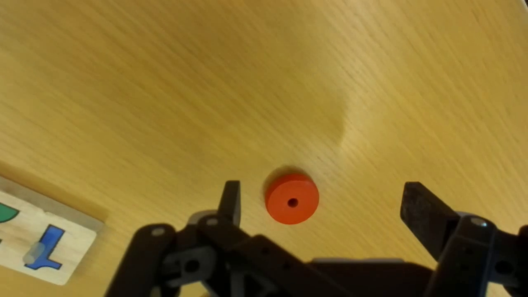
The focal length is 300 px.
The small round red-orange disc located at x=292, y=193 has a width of 1.4 in.
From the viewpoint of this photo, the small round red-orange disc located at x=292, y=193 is 7.9 in away.
